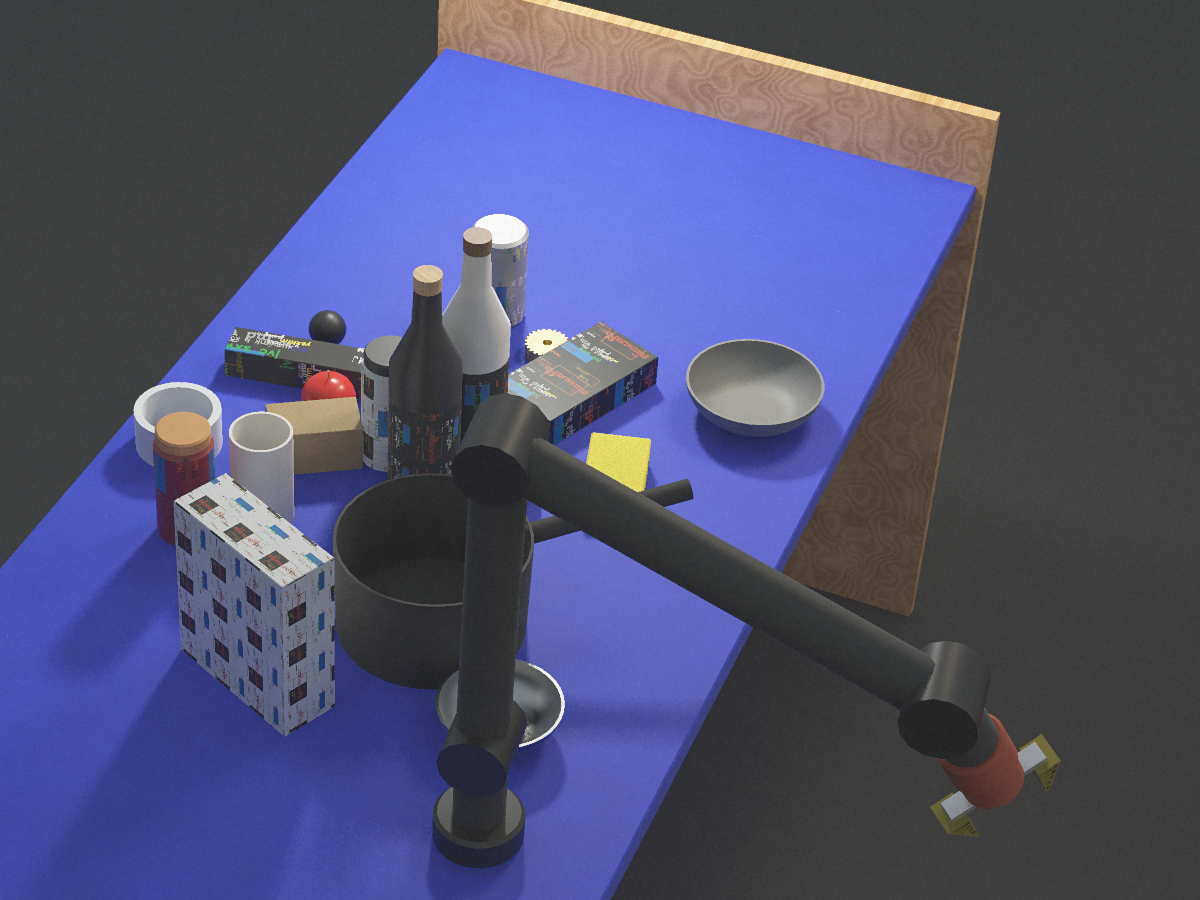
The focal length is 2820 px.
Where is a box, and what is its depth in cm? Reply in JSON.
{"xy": [289, 358], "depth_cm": 313.8}
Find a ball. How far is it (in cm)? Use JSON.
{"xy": [327, 327], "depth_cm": 318.9}
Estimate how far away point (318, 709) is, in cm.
275.9
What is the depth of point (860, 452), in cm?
387.2
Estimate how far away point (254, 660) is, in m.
2.719
